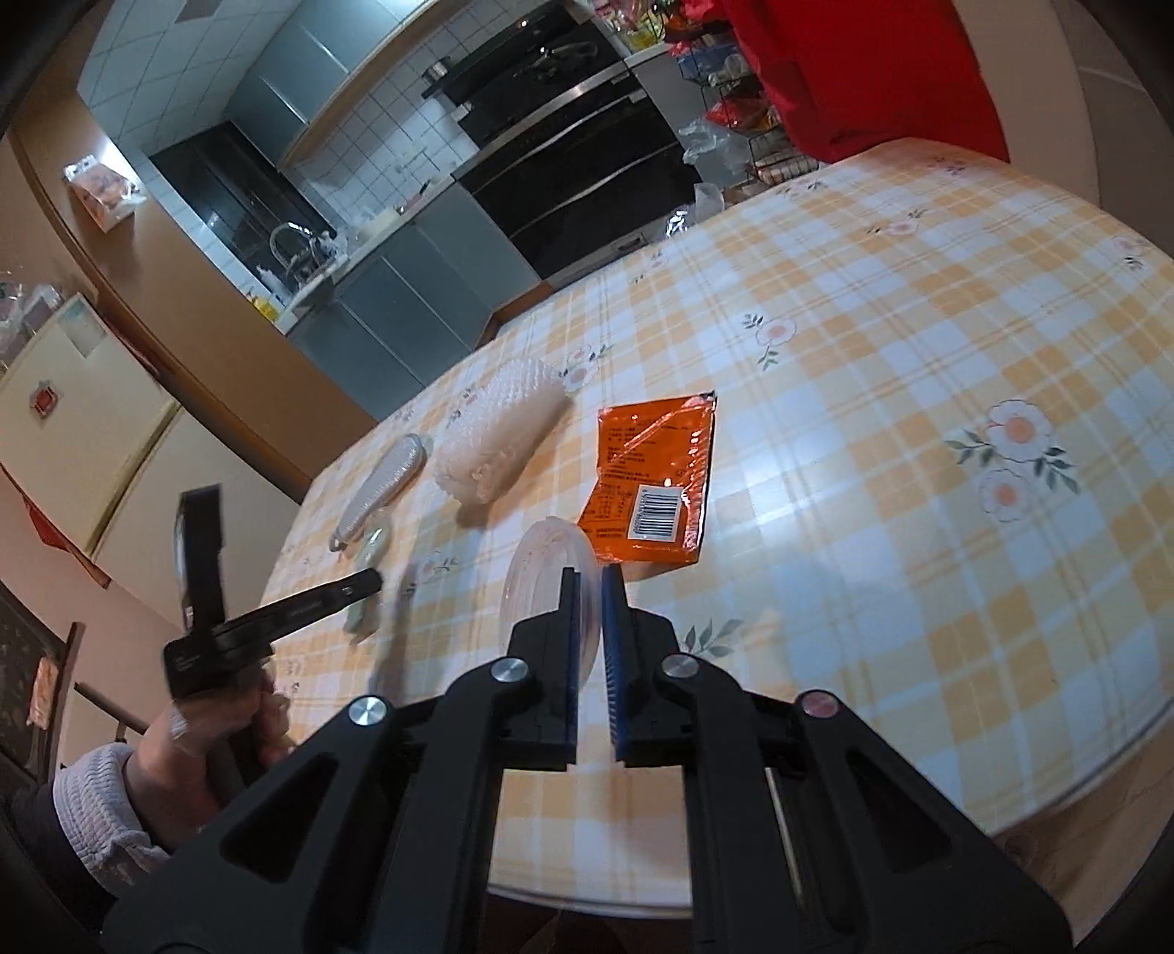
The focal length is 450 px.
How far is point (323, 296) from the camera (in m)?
1.275
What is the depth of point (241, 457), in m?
0.947
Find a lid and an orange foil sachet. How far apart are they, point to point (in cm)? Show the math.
Lid: pixel (540, 561), depth ≈ 17.0 cm
Orange foil sachet: pixel (646, 505), depth ≈ 24.4 cm
Offset in the image plane ≈ 5.2 cm
Depth offset = 24.4 − 17.0 = 7.4 cm
Straight-line distance = √(offset in the image plane² + depth offset²) = √(5.2² + 7.4²) = 9.0 cm
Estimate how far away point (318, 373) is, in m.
1.146
